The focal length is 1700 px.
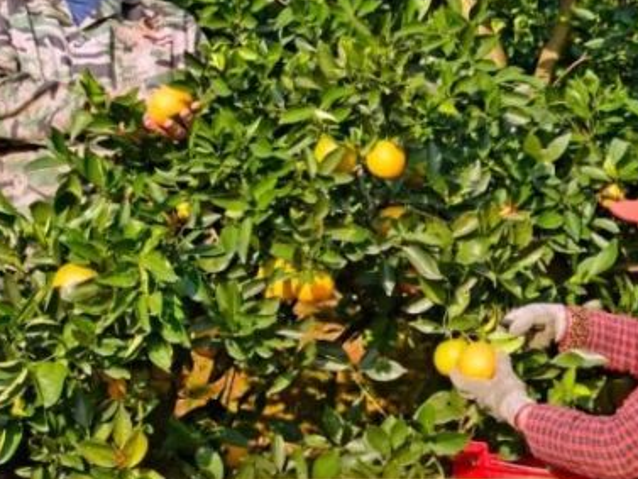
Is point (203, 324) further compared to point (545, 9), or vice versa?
point (545, 9)

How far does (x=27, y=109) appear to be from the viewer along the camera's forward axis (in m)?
3.66

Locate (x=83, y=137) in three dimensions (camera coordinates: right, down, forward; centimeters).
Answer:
(-45, -20, 334)

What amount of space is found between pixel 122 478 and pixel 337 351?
0.55m

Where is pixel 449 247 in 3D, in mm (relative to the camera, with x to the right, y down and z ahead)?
(264, 17, 3446)

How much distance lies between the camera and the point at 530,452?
3401mm

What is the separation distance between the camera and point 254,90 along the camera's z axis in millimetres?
3325

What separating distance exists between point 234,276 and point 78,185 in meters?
0.33

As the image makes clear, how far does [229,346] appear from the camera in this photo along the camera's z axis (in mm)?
3242

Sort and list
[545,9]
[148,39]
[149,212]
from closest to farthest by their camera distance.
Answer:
[149,212], [148,39], [545,9]

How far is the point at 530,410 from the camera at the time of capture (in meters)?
3.14

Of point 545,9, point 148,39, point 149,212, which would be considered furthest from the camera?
point 545,9

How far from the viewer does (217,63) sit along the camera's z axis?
3.31 m

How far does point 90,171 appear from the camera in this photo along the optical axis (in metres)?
3.10

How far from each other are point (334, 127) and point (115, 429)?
2.26 feet

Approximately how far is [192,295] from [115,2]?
96 centimetres

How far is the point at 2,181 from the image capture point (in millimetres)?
3763

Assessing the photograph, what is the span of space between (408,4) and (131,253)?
2.70 ft

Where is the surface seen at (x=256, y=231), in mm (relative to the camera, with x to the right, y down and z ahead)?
(-119, -17, 3284)

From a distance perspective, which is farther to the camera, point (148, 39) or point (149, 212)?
point (148, 39)

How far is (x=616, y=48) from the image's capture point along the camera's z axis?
4.59 metres

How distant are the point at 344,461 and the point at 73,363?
756 millimetres
